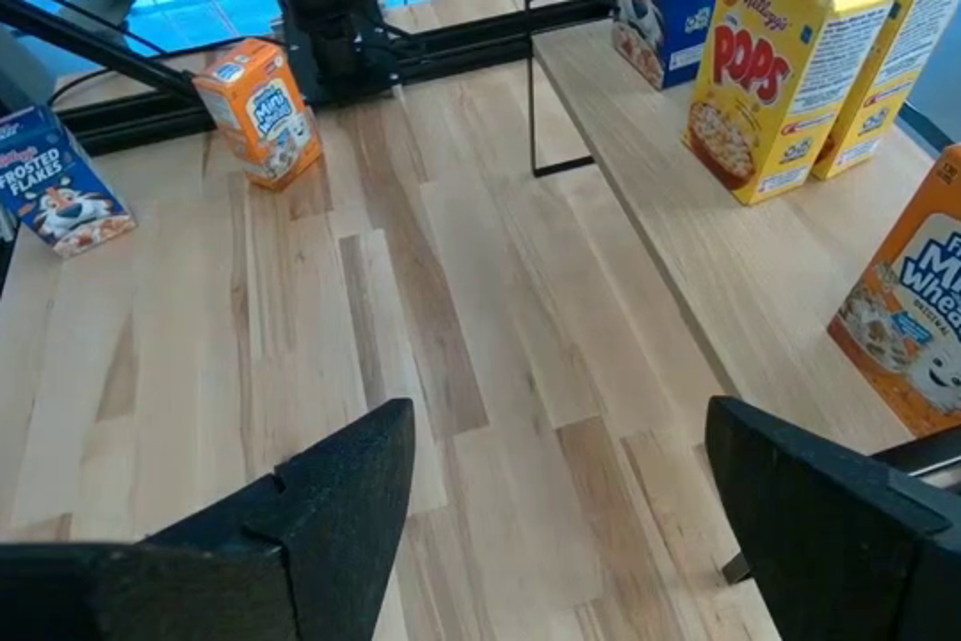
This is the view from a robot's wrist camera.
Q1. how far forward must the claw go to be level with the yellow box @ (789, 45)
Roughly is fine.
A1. 21 cm.

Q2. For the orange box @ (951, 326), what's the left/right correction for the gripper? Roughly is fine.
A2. 16 cm to the right.

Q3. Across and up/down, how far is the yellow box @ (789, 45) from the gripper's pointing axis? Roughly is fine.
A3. 12 cm to the right and 8 cm up.

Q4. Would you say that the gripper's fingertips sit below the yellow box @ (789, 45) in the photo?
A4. Yes.

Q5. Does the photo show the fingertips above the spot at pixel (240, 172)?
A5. No.

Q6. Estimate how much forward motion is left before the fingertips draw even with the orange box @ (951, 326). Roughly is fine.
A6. 11 cm.

